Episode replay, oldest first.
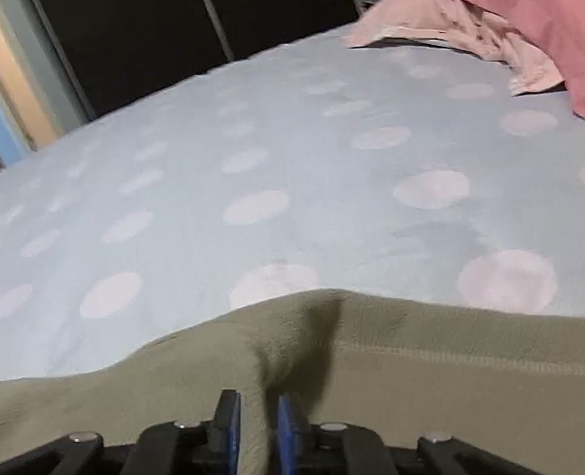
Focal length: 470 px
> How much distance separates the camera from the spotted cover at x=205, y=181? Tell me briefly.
Roughly 61.8 cm.
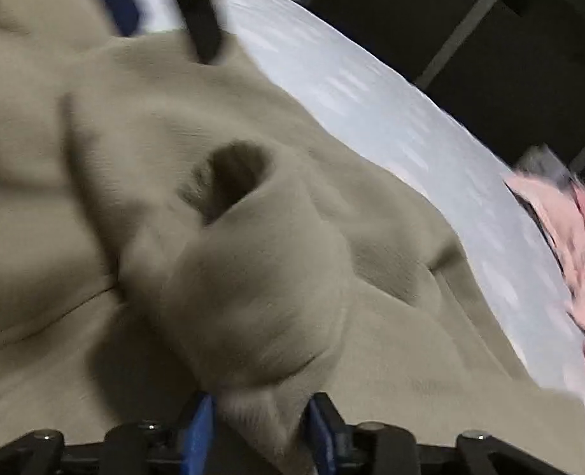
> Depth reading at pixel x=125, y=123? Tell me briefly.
Somewhere near 25.1 cm.
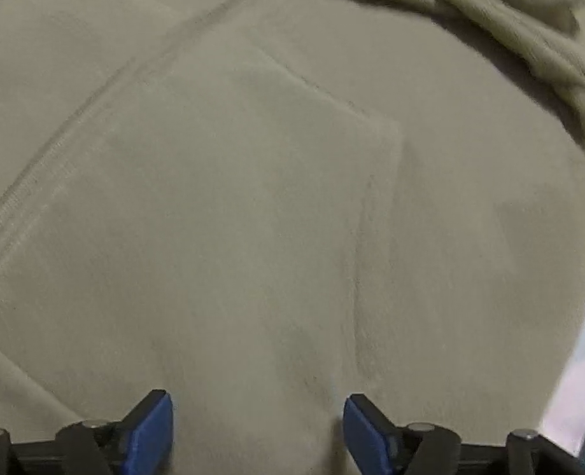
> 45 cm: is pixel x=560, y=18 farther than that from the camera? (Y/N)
N.
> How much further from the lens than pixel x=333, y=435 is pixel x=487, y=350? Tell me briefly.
My estimate is 2.9 cm.
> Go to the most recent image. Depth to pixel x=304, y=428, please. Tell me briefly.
Maybe 16.2 cm.
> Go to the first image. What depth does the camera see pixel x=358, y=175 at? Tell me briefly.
Looks like 50.3 cm.
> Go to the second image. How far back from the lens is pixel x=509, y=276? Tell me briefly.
I'd say 64.2 cm.
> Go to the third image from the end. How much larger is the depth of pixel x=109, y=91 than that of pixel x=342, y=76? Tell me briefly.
My estimate is 126.9 cm.
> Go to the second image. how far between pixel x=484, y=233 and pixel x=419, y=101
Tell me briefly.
Roughly 68.5 cm.
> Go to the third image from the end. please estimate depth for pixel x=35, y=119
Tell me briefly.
Around 321.7 cm.
